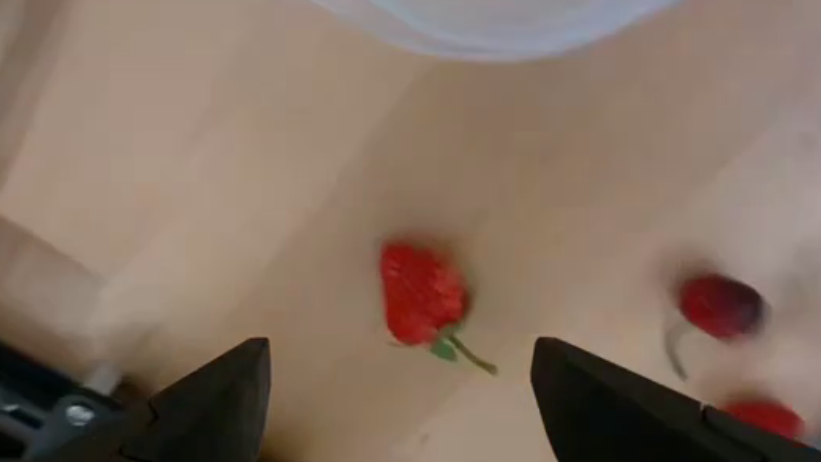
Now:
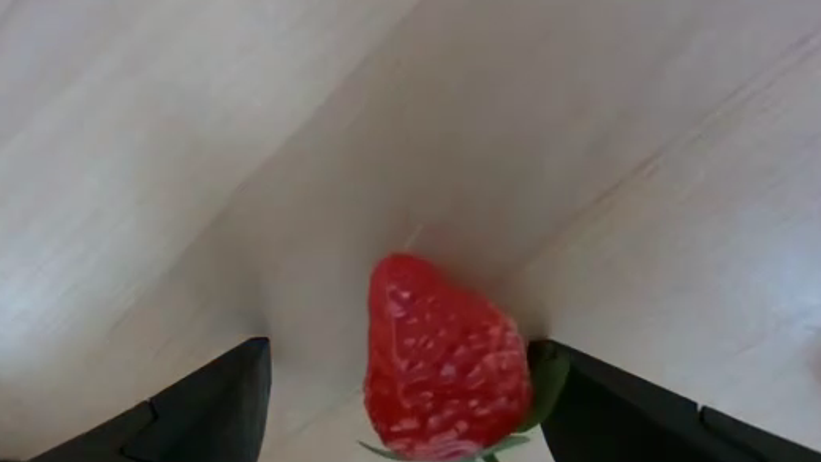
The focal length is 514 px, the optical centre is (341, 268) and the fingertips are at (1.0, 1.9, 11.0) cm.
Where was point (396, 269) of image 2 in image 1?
[390, 254]
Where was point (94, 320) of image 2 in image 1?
[230, 300]
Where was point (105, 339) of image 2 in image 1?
[236, 309]
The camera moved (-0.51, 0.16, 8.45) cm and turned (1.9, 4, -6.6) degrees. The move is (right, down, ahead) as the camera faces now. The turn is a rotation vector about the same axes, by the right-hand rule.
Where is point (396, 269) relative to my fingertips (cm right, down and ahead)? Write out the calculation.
In image 1: (390, 254)
Lens distortion: small
With the camera's turn undone = (390, 254) rotated by (-1.9, -4, 6.6) degrees = (354, 275)
Disparity in x = 354 - 396 = -42 px
Pixels from centre = 354 - 341 = 13 px
Depth = (focal length · move right - pixels from centre · move ahead) / disparity = (514 · (-0.51) - 13 · 8.45) / (-42) = (-262.14 - 109.85) / (-42) = -371.99 / (-42) = 8.9 cm
Right of the camera = (x - centre x) · depth / focal length = (396 - 341) · 8.9 / 514 = 1.0 cm
Down from the camera = (y - centre y) · depth / focal length = (269 - 268) · 8.9 / 514 = 0.0 cm
Offset = (right, down, depth) - fingertips = (1.0, 0.0, 8.9) - (1.0, 1.9, 11.0) = (0.0, -1.9, -2.1) cm
Between the fingers? no
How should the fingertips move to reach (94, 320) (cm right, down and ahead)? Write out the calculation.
In image 1: (230, 300)
Lens distortion: small
With the camera's turn undone = (230, 300) rotated by (-1.9, -4, 6.6) degrees = (188, 303)
Disparity in x = 188 - 94 = 94 px
Pixels from centre = 188 - 341 = -153 px
Depth = (focal length · move right - pixels from centre · move ahead) / disparity = (514 · (-0.51) - (-153) · 8.45) / 94 = (-262.14 - (-1292.85)) / 94 = 1030.71 / 94 = 11.0 cm
Right of the camera = (x - centre x) · depth / focal length = (94 - 341) · 11.0 / 514 = -5.3 cm
Down from the camera = (y - centre y) · depth / focal length = (320 - 268) · 11.0 / 514 = 1.1 cm
Offset = (right, down, depth) - fingertips = (-5.3, 1.1, 11.0) - (1.0, 1.9, 11.0) = (-6.3, -0.8, 0.0) cm
Between the fingers? no
